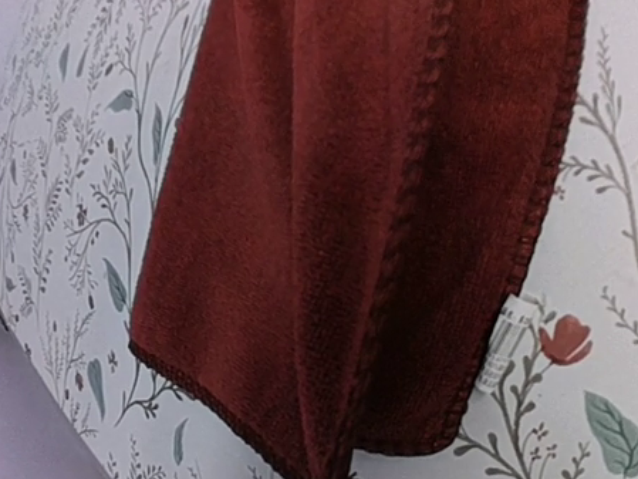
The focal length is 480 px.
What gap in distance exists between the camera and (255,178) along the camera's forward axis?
159mm

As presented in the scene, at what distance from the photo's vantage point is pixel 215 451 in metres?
0.173

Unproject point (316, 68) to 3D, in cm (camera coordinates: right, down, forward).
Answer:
(-0.1, -4.9, 13.4)

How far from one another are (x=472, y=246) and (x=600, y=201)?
33mm

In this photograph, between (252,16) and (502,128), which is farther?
(252,16)

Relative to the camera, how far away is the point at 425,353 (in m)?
0.120

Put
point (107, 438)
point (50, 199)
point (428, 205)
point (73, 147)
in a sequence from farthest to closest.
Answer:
1. point (50, 199)
2. point (73, 147)
3. point (107, 438)
4. point (428, 205)

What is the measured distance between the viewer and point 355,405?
0.117 meters

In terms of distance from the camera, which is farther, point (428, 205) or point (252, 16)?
point (252, 16)

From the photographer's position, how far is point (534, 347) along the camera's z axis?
0.105 meters

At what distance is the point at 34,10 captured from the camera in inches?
14.93

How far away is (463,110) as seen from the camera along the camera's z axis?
11.7cm

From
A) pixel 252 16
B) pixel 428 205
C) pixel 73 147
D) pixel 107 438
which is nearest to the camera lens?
pixel 428 205

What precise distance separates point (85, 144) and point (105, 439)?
168 millimetres

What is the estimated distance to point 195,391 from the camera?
0.172 m

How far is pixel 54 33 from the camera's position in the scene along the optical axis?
326 millimetres

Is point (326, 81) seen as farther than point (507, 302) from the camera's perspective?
Yes

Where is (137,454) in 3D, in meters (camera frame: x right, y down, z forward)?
(-0.090, 0.104, 0.210)

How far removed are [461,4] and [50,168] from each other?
0.286 metres

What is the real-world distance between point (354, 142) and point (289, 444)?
9.2cm

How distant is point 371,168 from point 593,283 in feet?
0.205

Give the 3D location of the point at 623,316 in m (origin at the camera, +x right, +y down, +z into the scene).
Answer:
(0.068, 0.017, 0.093)

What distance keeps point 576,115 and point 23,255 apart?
0.366 meters
